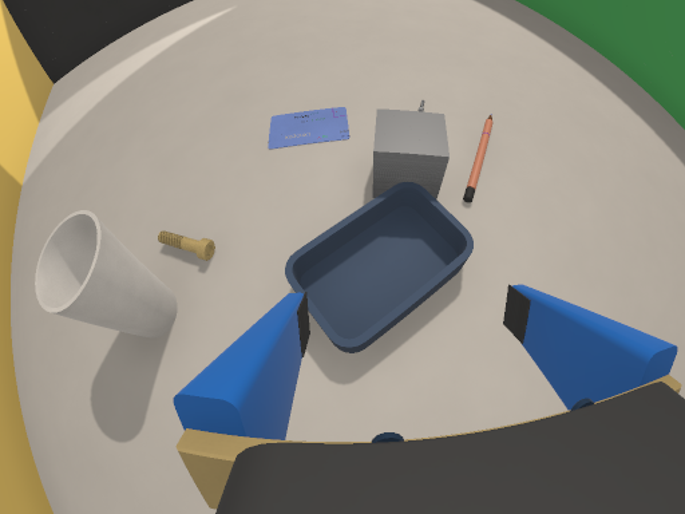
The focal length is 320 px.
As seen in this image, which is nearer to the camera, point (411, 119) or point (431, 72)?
point (411, 119)

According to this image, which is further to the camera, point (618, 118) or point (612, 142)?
point (618, 118)

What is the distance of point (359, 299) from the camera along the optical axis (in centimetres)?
24.1

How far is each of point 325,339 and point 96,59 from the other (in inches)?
34.10

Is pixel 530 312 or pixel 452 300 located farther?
pixel 452 300

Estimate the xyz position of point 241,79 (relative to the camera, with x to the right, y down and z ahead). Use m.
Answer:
(-0.143, -0.241, 0.380)

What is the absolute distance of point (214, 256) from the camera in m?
0.269

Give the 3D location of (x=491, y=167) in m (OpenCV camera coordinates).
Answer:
(0.148, -0.089, 0.288)

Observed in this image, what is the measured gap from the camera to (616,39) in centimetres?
35.2

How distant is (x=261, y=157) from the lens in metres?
0.312

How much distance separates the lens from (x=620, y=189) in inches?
10.56

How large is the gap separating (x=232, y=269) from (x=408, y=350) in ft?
0.516

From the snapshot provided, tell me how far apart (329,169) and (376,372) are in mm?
188

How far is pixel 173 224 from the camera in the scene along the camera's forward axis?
0.943ft

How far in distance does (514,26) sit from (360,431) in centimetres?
67.7

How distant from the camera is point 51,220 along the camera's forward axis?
0.314m

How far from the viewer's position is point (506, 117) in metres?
0.319
